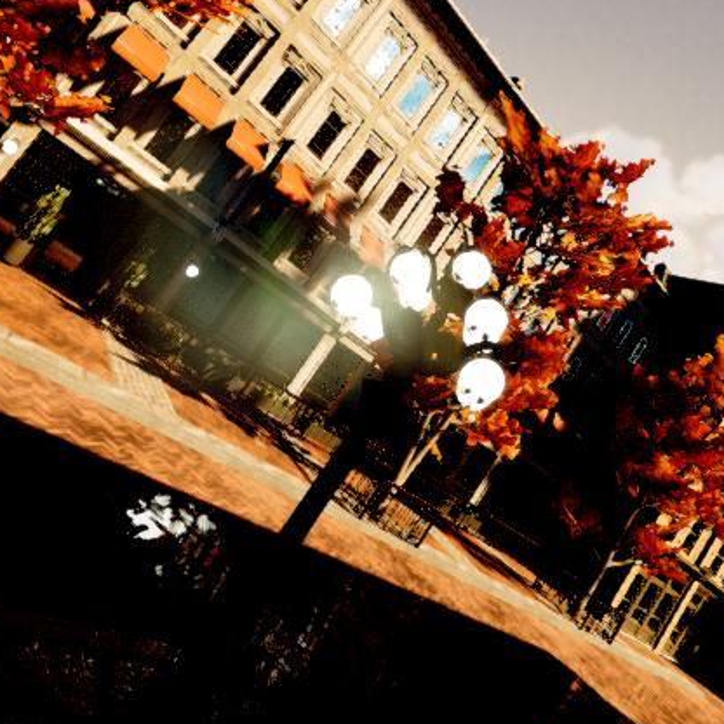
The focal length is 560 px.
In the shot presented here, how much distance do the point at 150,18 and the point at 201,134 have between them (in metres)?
2.98

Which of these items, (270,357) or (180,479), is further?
(270,357)

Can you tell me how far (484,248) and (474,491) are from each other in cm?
1413

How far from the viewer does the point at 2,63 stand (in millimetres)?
6819

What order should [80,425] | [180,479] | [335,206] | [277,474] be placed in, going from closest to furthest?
[80,425] < [180,479] < [277,474] < [335,206]

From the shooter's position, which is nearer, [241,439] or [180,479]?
[180,479]

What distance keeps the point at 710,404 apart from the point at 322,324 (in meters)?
13.1

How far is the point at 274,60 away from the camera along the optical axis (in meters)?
14.5

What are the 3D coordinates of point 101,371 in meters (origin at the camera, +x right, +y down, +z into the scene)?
(-4.67, 0.12, 10.12)

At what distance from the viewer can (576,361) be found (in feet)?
80.2

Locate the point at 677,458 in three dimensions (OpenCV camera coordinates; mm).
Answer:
(9618, 2842, 17357)

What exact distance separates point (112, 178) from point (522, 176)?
10.4 meters

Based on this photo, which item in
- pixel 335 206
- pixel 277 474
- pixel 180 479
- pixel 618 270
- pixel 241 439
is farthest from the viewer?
pixel 335 206

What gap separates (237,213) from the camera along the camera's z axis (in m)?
14.8

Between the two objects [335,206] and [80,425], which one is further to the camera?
[335,206]

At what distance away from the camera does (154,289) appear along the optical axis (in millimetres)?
15205

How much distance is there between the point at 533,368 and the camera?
532 inches

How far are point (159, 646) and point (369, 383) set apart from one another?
2799mm

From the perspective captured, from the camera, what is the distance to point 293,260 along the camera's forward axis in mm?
16894

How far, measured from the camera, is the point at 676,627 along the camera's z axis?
1047 inches

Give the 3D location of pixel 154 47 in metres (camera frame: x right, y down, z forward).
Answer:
(-5.17, -7.82, 13.03)

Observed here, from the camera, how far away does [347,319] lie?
18177 mm

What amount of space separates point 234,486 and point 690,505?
14.2m
